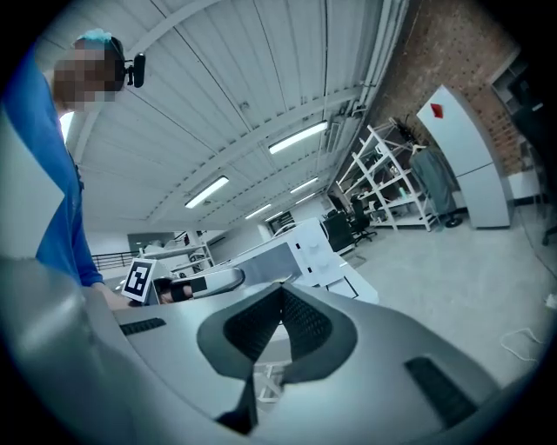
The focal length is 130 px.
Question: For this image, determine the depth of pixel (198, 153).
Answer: 1.86 m

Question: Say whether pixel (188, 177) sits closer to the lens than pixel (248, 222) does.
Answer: Yep

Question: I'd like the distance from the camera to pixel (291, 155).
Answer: 3.19 m

